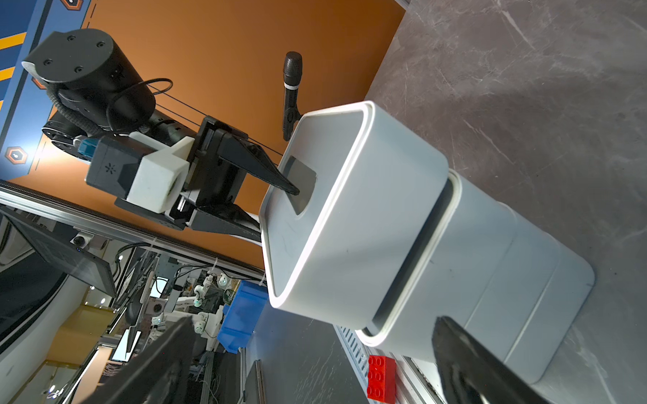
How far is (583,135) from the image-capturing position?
0.263m

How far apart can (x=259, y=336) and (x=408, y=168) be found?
0.870m

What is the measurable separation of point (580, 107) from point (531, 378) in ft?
0.861

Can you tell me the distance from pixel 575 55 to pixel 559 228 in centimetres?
20.3

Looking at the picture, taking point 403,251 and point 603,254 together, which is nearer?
point 403,251

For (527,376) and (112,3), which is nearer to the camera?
(527,376)

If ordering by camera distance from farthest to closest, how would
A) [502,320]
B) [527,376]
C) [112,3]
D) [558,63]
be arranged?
[112,3]
[558,63]
[527,376]
[502,320]

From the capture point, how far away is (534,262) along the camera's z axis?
18.6 cm

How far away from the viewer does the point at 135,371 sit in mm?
64

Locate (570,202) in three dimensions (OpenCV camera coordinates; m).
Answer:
(0.245, 0.000, 0.253)

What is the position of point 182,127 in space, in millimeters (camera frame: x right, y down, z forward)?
(-150, -74, 251)

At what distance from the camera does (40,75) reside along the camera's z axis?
0.560 feet

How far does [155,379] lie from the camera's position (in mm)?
69

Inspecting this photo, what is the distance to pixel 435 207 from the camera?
0.158 metres

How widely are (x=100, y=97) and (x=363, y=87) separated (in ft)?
2.540

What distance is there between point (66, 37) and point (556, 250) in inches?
16.66

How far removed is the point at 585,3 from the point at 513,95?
116mm

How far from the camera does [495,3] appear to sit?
0.439 m

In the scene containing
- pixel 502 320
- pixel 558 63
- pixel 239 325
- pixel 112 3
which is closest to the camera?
pixel 502 320

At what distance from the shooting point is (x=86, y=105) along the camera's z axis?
18.9cm

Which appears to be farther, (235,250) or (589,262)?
(235,250)

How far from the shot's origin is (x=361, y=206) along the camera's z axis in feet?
0.431

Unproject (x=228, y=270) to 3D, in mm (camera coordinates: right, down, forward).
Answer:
(-322, 214, 816)
